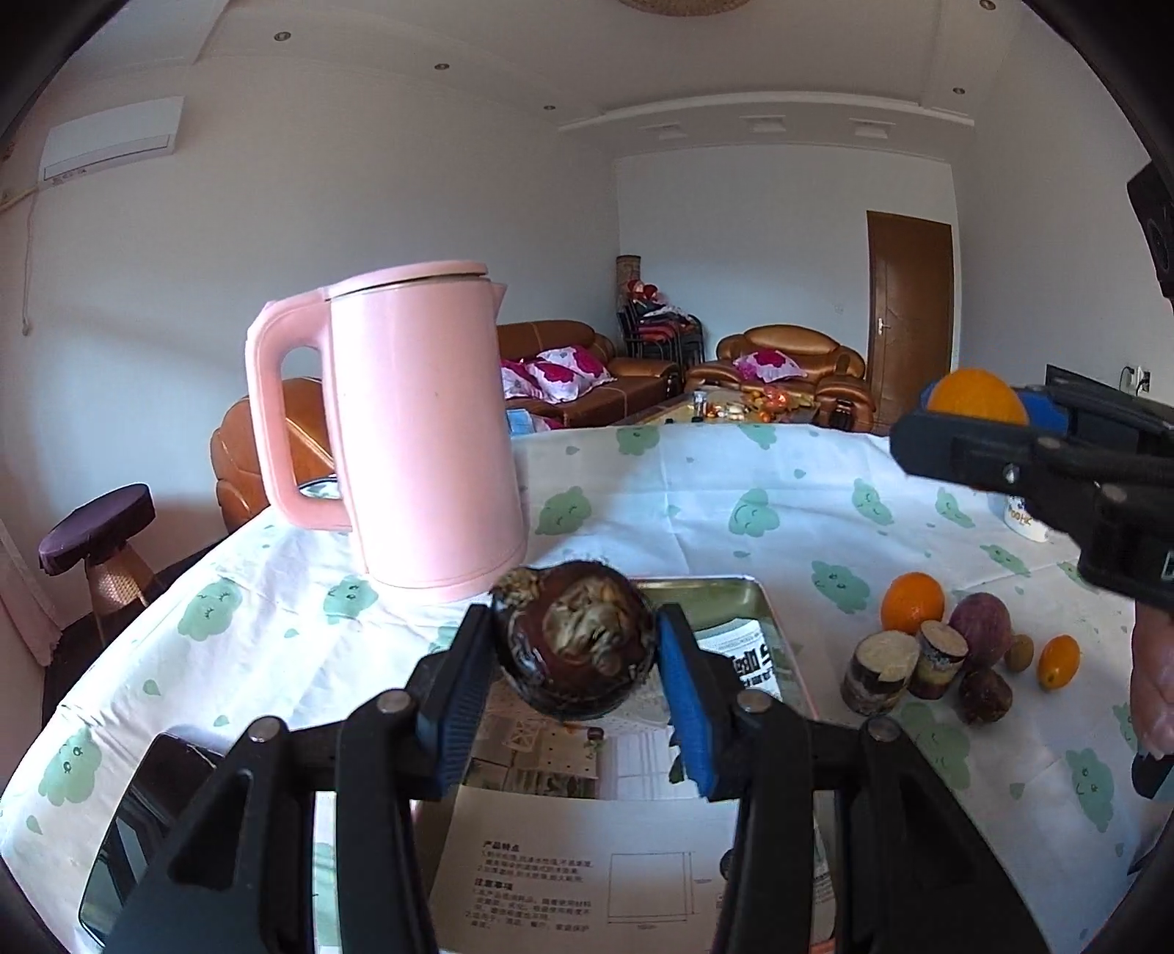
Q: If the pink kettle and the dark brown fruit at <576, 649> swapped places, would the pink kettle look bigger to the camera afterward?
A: yes
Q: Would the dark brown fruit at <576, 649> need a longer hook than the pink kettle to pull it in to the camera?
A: no
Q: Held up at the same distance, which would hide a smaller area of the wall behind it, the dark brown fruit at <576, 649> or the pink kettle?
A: the dark brown fruit
